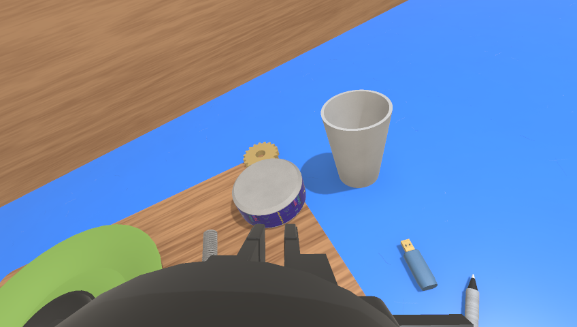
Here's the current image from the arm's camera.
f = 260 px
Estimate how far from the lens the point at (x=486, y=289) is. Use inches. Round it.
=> 8 in
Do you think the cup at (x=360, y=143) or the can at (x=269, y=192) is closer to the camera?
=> the cup
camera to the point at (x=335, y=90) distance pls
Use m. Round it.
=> 0.47 m
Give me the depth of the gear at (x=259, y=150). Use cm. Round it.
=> 39 cm
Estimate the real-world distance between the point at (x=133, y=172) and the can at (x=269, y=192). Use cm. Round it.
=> 28 cm
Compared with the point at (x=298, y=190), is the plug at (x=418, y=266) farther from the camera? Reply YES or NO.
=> NO
